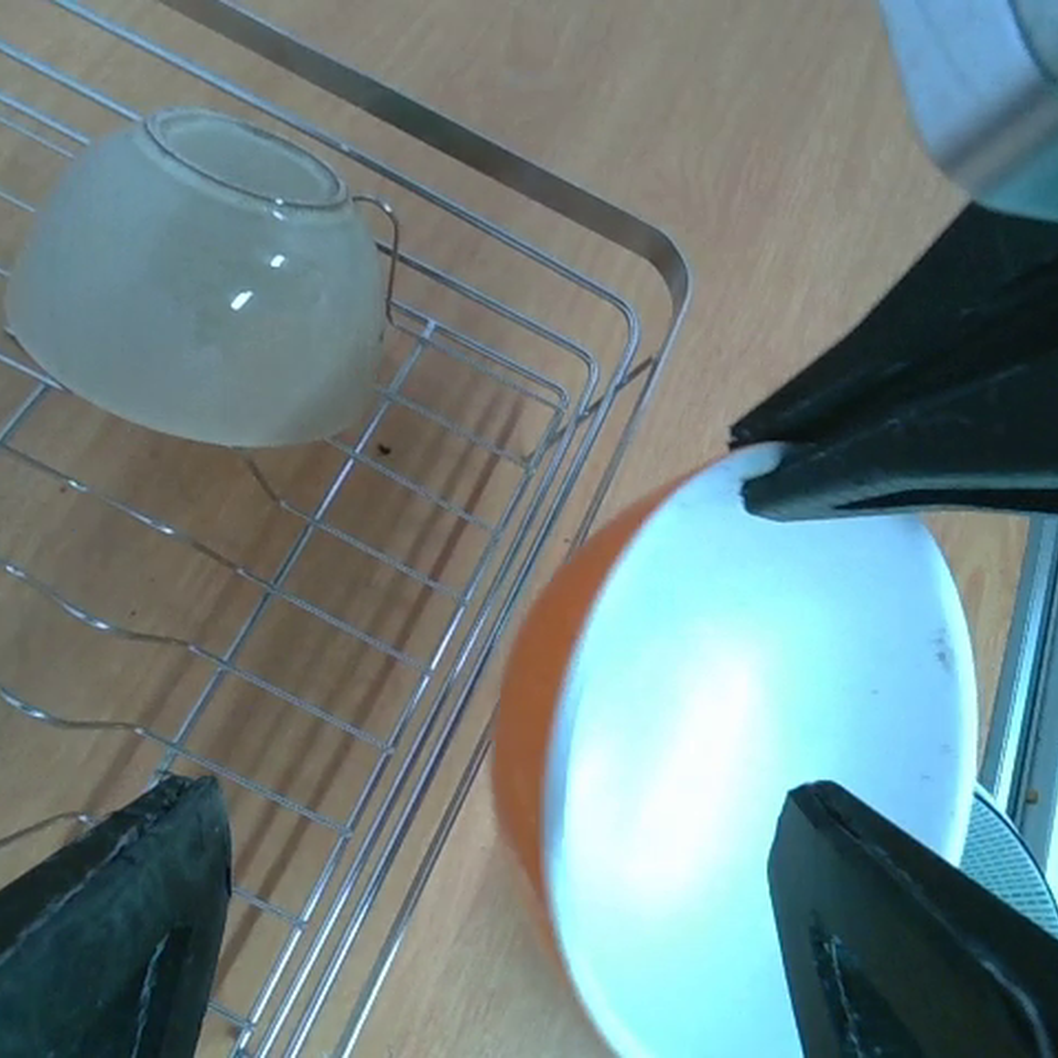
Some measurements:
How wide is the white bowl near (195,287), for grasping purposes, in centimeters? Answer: 10.0
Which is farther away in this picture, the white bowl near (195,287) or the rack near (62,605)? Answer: rack
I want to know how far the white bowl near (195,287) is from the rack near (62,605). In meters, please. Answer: 0.144
